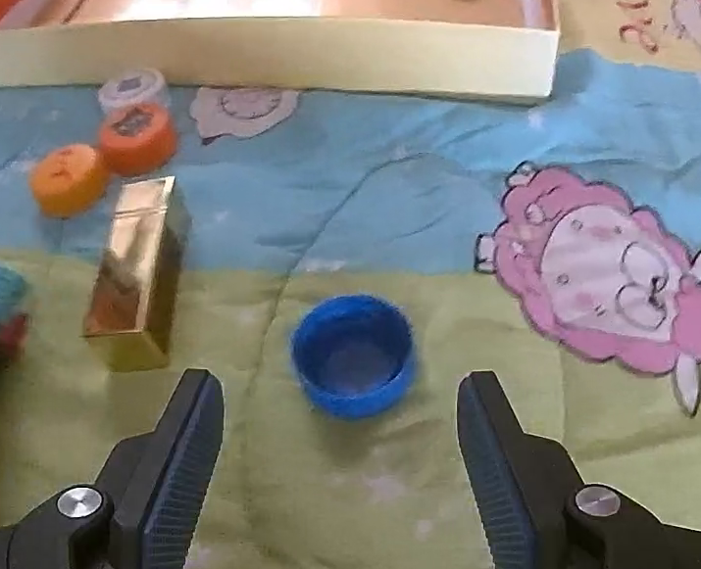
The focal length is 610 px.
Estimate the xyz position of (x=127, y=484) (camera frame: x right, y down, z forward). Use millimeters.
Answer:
(-33, 31, 84)

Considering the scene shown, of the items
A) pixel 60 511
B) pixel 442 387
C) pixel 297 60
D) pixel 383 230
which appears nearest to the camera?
pixel 60 511

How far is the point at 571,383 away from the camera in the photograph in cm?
15.0

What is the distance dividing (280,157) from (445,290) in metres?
0.08

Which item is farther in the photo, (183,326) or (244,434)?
(183,326)

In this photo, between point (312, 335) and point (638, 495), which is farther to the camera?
point (312, 335)

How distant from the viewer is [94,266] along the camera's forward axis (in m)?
0.19

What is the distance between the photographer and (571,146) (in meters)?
0.20

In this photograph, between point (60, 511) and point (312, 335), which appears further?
point (312, 335)

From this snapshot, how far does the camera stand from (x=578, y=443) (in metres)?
0.14

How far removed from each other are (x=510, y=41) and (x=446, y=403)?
0.436ft

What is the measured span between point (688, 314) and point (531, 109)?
3.90 inches

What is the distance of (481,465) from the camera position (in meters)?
0.10

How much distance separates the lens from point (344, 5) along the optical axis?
0.28 metres

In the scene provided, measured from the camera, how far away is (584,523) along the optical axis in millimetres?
74

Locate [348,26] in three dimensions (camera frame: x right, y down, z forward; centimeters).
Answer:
(-0.1, -9.5, 21.1)

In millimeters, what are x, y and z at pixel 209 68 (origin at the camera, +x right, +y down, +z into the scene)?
(-59, -90, 238)

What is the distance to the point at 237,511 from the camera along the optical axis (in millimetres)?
135

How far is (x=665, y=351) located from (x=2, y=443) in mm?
187

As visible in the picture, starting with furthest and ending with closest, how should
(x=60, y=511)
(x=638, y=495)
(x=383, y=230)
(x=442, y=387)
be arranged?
1. (x=383, y=230)
2. (x=442, y=387)
3. (x=638, y=495)
4. (x=60, y=511)

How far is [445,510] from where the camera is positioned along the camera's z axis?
0.433 ft

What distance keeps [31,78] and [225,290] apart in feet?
0.58

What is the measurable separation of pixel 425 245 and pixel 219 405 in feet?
0.29
